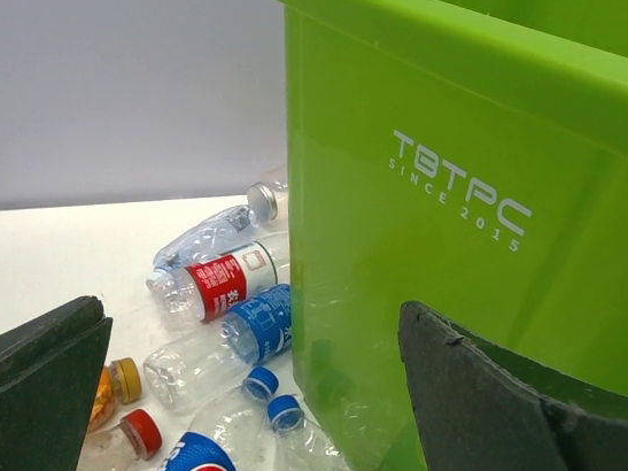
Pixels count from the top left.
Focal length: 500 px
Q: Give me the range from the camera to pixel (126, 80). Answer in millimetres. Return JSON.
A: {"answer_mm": 614}
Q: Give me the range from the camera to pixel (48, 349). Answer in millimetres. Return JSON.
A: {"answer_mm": 103}
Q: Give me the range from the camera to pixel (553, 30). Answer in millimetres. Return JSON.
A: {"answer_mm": 424}
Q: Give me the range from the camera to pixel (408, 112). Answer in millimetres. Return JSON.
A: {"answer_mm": 218}
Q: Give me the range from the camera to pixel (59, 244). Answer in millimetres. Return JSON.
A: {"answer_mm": 632}
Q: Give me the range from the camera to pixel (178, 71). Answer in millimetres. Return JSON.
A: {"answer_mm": 621}
